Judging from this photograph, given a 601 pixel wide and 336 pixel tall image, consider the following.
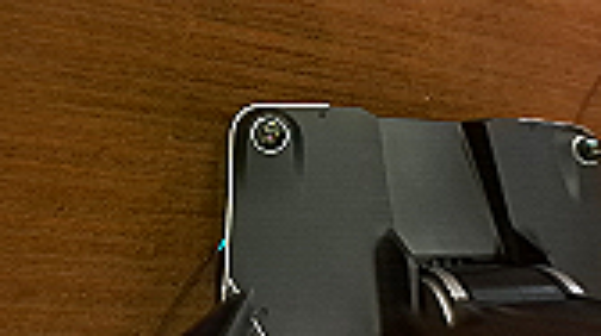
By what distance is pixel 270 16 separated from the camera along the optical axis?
80.2cm

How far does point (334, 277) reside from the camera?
1.439 feet

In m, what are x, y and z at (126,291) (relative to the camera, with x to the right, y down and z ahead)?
(-0.353, 0.252, 0.661)

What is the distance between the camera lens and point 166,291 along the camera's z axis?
2.207 ft

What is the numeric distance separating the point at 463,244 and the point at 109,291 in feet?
2.201

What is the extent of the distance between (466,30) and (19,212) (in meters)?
1.121

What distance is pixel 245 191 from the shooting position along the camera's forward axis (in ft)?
1.511

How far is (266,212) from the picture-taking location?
456 mm

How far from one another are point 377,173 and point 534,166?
0.289 meters

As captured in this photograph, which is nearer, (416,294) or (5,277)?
(416,294)

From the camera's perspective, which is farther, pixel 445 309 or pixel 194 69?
pixel 194 69

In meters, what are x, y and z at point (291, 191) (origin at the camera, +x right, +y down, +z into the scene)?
(-0.013, 0.033, 0.470)

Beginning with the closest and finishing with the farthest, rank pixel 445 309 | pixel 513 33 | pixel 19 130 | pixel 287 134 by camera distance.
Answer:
pixel 445 309 < pixel 287 134 < pixel 19 130 < pixel 513 33

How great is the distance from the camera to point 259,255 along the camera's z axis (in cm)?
43.8

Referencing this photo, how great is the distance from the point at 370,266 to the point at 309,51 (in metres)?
0.554

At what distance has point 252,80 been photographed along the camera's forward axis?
0.741 m

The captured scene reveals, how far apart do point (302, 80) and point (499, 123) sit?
408 mm

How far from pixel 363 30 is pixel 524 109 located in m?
0.496

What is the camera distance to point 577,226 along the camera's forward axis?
532mm

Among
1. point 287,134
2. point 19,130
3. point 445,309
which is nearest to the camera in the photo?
point 445,309

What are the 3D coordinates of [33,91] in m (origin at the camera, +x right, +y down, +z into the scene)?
(-0.559, -0.162, 0.680)

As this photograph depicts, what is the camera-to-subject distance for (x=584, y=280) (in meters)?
0.502

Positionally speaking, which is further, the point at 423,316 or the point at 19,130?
the point at 19,130
